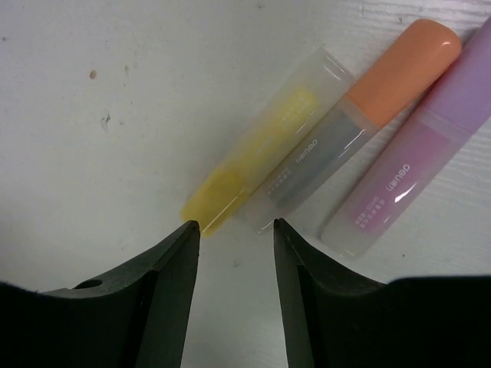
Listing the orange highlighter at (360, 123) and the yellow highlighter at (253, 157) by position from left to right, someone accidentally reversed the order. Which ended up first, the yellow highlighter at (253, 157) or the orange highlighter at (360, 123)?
the orange highlighter

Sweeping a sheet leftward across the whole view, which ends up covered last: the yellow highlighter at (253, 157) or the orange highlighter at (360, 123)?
the yellow highlighter

